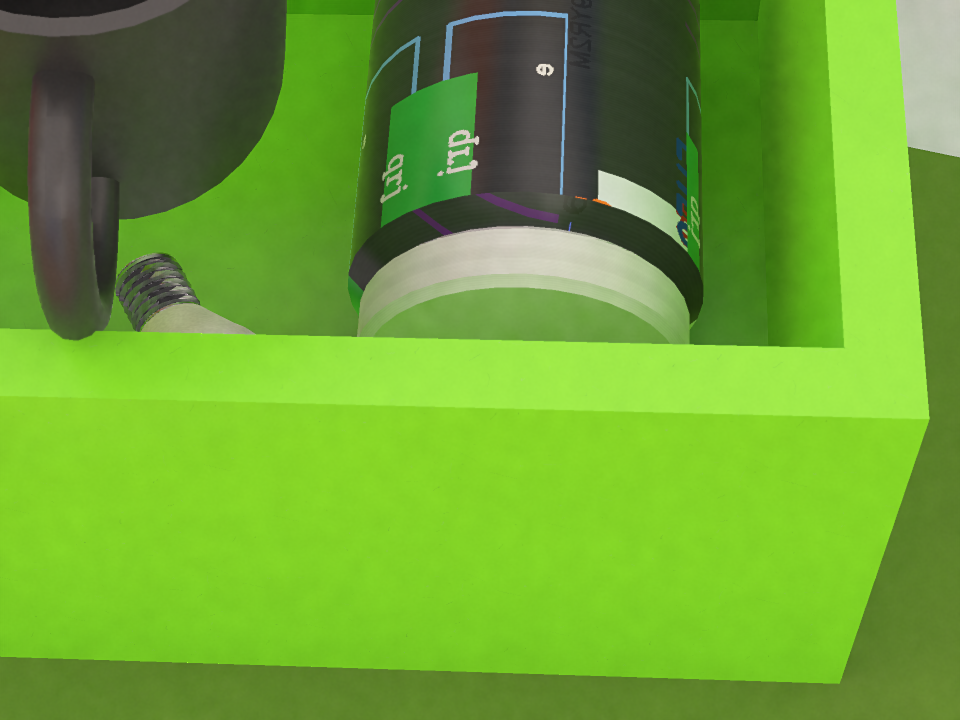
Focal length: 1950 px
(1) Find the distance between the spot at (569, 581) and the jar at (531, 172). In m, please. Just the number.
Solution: 0.084
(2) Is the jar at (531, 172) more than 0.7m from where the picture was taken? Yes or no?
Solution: No
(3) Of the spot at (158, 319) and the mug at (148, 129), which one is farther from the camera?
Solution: spot at (158, 319)
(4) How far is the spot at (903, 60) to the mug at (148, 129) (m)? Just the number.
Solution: 0.246
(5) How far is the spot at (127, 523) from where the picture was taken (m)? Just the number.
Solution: 0.377
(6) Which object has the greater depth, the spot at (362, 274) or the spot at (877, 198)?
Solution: spot at (362, 274)
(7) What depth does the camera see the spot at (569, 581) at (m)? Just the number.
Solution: 0.390
